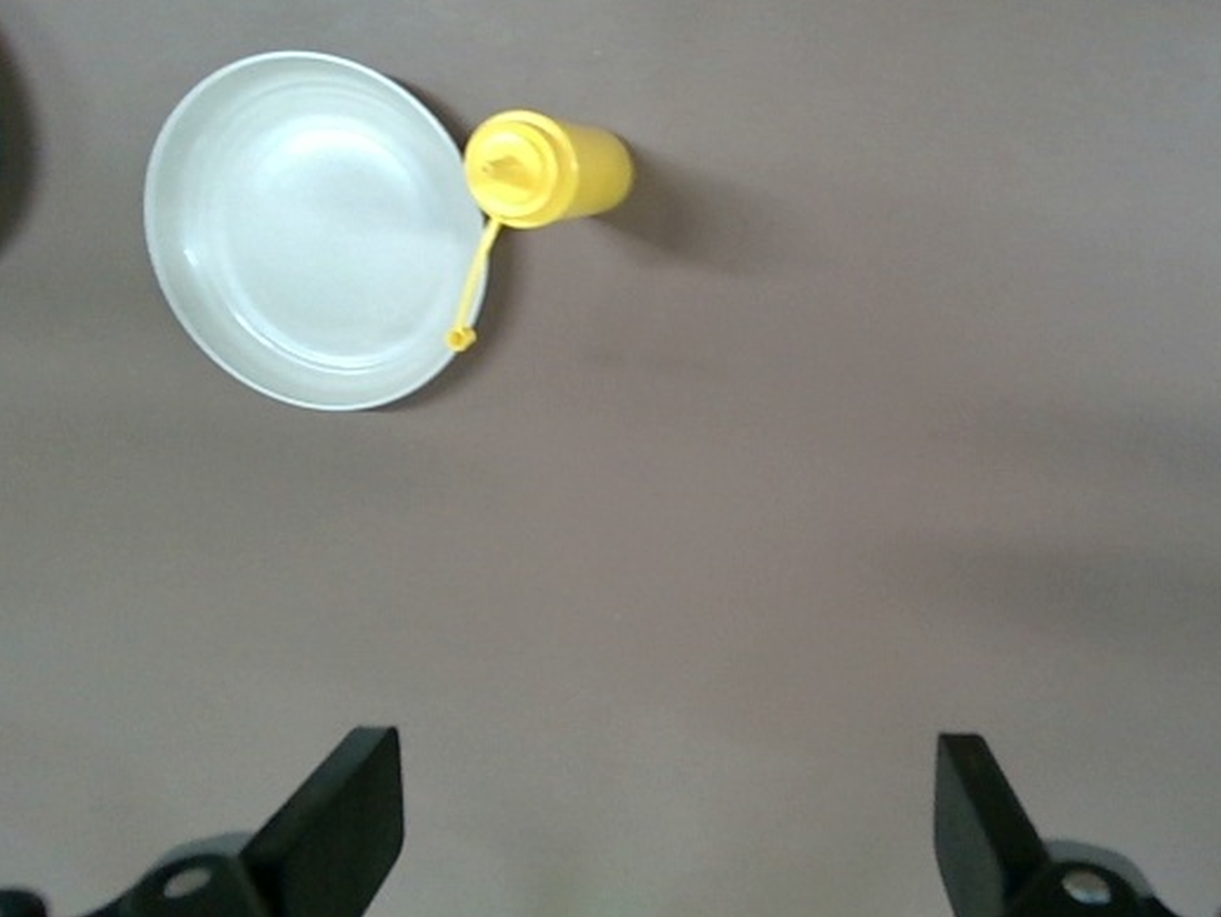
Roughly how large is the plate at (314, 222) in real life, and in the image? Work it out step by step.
Physical size ~ 19.6 cm
Opposite edges: (267, 395), (348, 63)
Size in pixels = sqrt((348 - 267)**2 + (395 - 63)**2) = 342 px
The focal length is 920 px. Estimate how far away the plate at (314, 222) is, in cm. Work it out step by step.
Depth = focal length * physical size / size in pixels = 920 * 19.6 / 342 = 52.7 cm
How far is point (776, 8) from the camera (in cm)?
47.7
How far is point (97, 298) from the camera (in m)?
0.556
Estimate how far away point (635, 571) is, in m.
0.569
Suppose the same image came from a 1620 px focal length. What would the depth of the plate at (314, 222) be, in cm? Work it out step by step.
Depth = focal length * physical size / size in pixels = 1620 * 19.6 / 342 = 92.8 cm
